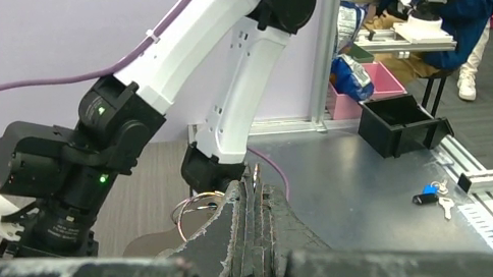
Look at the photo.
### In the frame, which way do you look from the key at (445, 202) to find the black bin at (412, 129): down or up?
up

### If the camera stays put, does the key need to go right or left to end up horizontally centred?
left

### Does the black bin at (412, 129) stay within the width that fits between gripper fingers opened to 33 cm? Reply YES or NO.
YES

